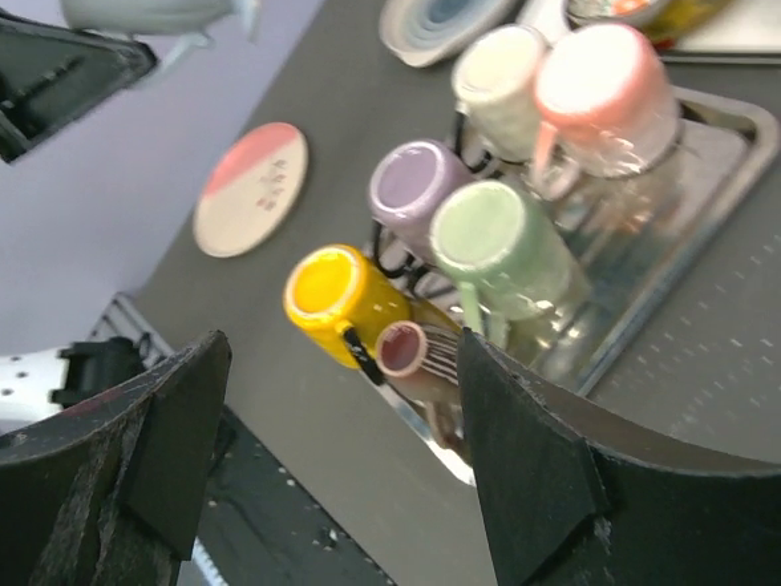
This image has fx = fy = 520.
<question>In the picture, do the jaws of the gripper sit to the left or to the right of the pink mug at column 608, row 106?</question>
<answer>Left.</answer>
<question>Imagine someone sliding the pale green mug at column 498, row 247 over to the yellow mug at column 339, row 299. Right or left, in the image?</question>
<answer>Left.</answer>
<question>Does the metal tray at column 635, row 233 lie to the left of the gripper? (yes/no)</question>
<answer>No.</answer>
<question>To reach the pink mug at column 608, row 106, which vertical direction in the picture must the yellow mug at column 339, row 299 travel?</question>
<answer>Up.</answer>
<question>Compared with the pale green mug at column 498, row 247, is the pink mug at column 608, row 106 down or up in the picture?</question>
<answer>Up.</answer>
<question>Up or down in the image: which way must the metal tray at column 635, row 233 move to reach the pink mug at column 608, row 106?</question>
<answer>Up.</answer>
